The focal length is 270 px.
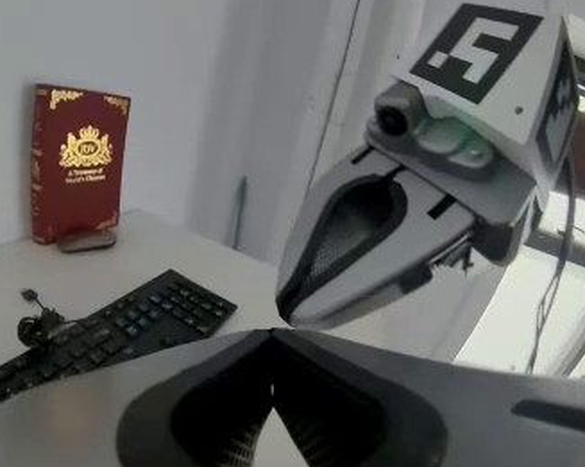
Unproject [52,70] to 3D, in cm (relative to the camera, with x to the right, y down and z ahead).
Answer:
(-38.6, -25.5, 28.5)

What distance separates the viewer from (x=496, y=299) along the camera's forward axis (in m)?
0.890

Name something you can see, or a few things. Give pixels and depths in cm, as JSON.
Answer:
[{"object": "keyboard", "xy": [43, 373], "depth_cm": 17.6}]

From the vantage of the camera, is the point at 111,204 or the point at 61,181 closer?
the point at 61,181

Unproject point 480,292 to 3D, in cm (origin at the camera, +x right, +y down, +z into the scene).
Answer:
(68.9, 23.0, 90.7)

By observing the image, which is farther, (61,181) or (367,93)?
(367,93)

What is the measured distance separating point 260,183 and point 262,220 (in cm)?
16.0

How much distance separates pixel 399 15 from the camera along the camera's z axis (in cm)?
59.1

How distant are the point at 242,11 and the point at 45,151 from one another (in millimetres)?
705

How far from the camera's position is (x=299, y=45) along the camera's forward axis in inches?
33.03

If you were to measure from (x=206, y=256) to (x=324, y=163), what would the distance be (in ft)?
1.564

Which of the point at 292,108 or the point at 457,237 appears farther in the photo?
the point at 292,108

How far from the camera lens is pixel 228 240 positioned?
1.154m

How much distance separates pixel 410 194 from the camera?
12.4 centimetres

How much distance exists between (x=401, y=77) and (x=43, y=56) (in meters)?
0.504

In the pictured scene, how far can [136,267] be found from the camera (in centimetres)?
39.4

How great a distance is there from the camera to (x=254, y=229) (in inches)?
45.11

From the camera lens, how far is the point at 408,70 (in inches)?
4.63
